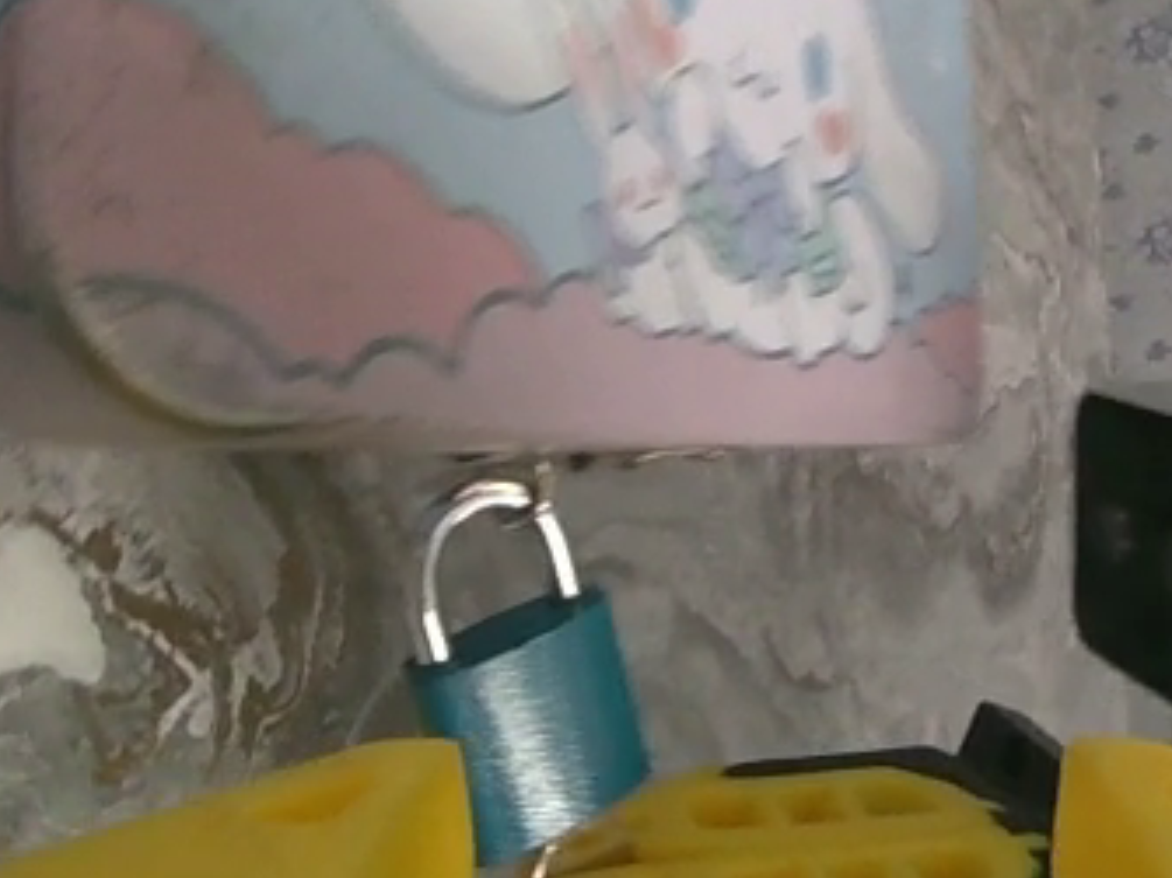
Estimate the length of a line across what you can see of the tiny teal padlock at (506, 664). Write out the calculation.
Actual span ≈ 2.4 cm
Edge pixels: (417, 702), (611, 622)
Apparent span = √((611 − 417)² + (702 − 622)²) = 210 px
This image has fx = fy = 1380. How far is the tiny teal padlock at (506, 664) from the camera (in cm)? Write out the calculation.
Depth = focal length × actual span / apparent span = 1380 × 2.4 / 210 = 15.8 cm
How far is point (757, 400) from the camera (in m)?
0.146
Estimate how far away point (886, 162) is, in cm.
18.7
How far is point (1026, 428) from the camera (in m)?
0.528
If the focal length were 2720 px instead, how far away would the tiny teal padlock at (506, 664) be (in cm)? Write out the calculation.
Depth = focal length × actual span / apparent span = 2720 × 2.4 / 210 = 31.1 cm
